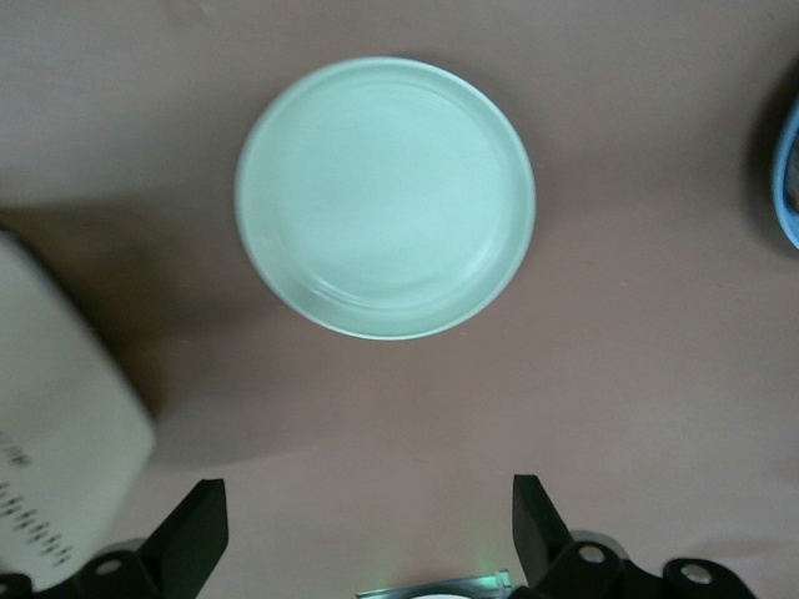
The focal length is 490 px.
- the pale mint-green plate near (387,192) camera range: 33.9 cm.
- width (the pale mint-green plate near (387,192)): 19.9 cm.
